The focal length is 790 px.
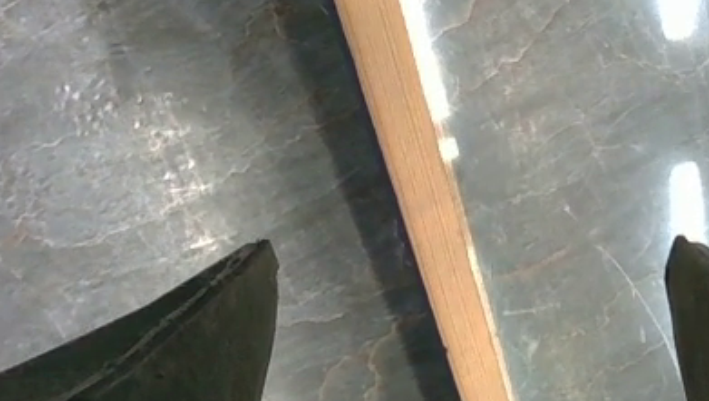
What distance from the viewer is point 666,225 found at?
28.2 centimetres

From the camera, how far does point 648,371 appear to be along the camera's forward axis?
1.026ft

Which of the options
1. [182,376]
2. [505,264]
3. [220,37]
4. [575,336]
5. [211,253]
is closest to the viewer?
[182,376]

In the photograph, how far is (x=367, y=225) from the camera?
0.846 feet

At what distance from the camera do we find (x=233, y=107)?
0.764 ft

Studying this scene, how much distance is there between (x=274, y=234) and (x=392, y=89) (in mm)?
77

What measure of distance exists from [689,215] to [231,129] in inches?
6.69

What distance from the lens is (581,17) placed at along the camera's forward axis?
23.9 cm

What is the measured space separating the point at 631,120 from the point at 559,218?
43 millimetres

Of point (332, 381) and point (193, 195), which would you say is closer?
point (193, 195)

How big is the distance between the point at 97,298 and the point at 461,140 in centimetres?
12.0

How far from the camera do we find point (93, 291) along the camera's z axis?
0.820 ft

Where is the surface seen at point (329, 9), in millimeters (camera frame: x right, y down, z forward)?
(-7, -54, 224)

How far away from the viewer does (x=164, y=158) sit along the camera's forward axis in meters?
0.236

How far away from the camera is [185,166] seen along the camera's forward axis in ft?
0.780

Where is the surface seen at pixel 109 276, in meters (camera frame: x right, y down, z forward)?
(-0.071, 0.022, 0.249)

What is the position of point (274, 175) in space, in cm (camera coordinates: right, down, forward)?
(-2.3, -0.8, 24.4)

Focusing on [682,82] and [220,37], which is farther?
[682,82]

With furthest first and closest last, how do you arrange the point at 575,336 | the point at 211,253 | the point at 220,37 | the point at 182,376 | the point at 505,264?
the point at 575,336
the point at 505,264
the point at 211,253
the point at 220,37
the point at 182,376

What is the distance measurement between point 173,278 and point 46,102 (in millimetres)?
64

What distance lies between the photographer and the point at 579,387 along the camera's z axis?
0.308m

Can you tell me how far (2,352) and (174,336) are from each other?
17.1 centimetres

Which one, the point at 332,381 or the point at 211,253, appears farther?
the point at 332,381
